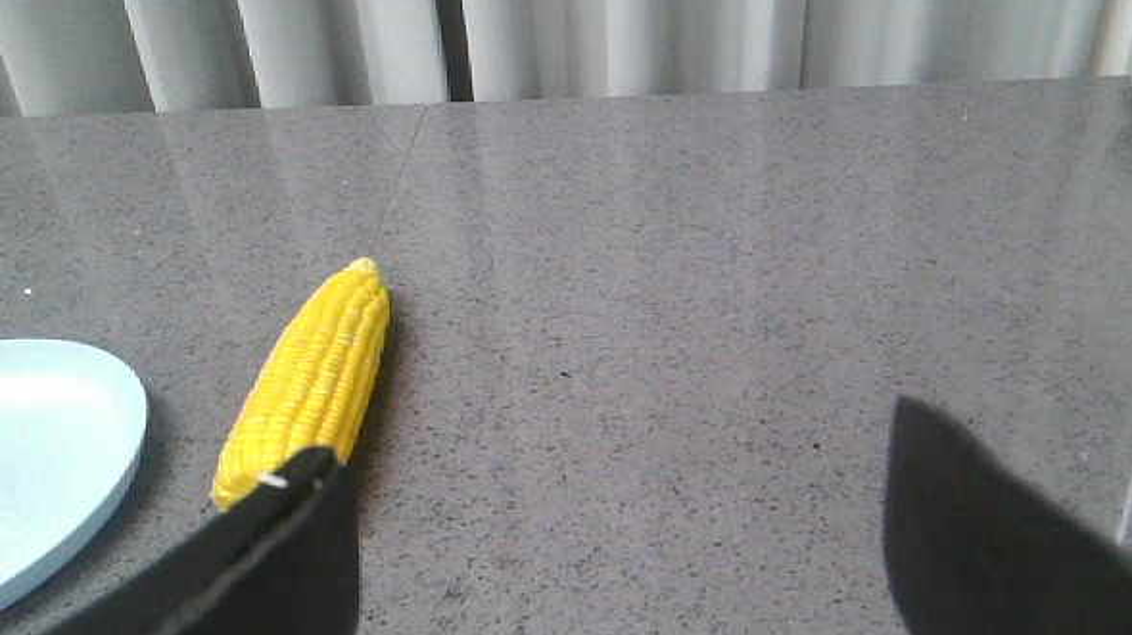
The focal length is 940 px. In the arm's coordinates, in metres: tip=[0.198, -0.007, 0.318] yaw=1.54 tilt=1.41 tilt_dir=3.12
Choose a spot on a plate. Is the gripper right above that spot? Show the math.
Plate: pixel (73, 409)
Going straight down, the gripper lands: below the picture
Error right in the picture: about -0.271 m
Error up in the picture: about 0.268 m
Picture right, in the arm's axes = (cos(yaw), sin(yaw)) = (cos(1.54), sin(1.54)) = (0.031, 1.000)
Picture up, in the arm's axes = (-sin(yaw), cos(yaw)) = (-1.000, 0.031)
Move = error right * picture right + error up * picture up = -0.271 * (0.031, 1.000) + 0.268 * (-1.000, 0.031) = (-0.276, -0.263) m
Target = tip + move = (0.198, -0.007) + (-0.276, -0.263) = (-0.078, -0.270) m
Distance to move = sqrt((-0.276)^2 + (-0.263)^2) = 0.381 m
Lined up (within 0.02 m)? 0.381 >= 0.02, so no
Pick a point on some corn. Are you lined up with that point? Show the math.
Corn: pixel (309, 396)
Going straight down, the gripper lands: below the picture
Error right in the picture: about -0.139 m
Error up in the picture: about 0.224 m
Picture right, in the arm's axes = (cos(yaw), sin(yaw)) = (cos(1.54), sin(1.54)) = (0.031, 1.000)
Picture up, in the arm's axes = (-sin(yaw), cos(yaw)) = (-1.000, 0.031)
Move = error right * picture right + error up * picture up = -0.139 * (0.031, 1.000) + 0.224 * (-1.000, 0.031) = (-0.228, -0.132) m
Target = tip + move = (0.198, -0.007) + (-0.228, -0.132) = (-0.030, -0.139) m
Distance to move = sqrt((-0.228)^2 + (-0.132)^2) = 0.263 m
Lined up (within 0.02 m)? 0.263 >= 0.02, so no
